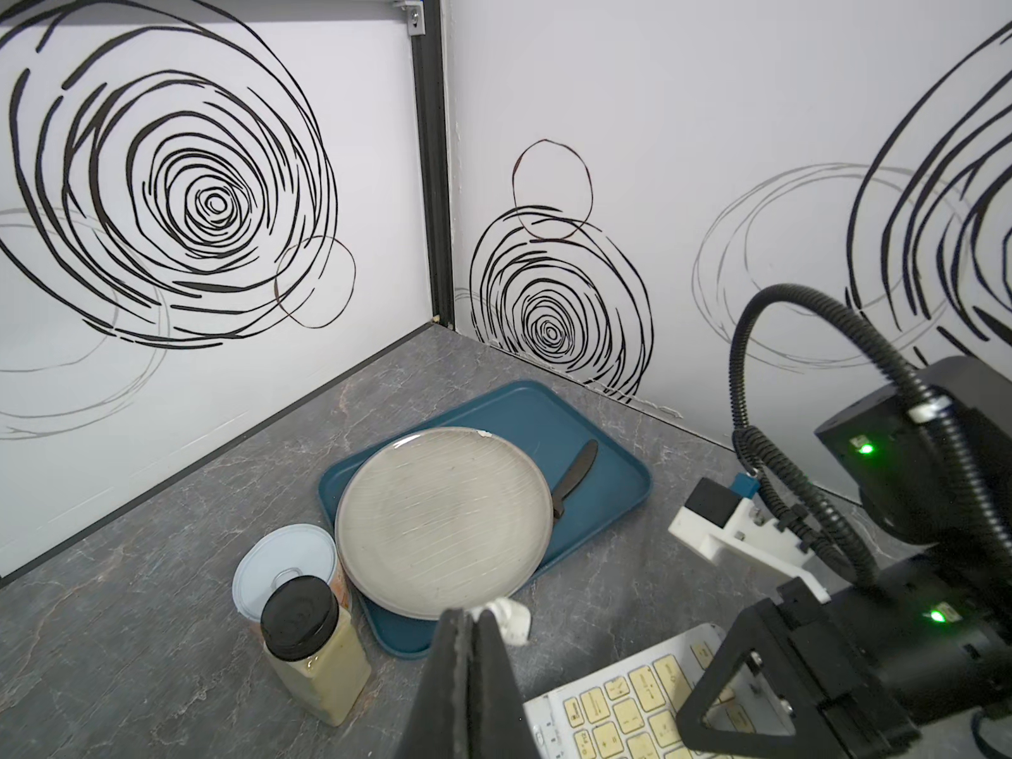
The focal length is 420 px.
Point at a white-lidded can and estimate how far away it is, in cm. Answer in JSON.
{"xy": [293, 551], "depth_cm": 33.3}
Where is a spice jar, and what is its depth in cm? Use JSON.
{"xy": [315, 652], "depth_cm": 24.7}
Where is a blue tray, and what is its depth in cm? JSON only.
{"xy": [521, 412], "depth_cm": 53.5}
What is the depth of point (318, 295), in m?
0.584
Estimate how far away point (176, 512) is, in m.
0.443
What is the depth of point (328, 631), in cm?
25.2
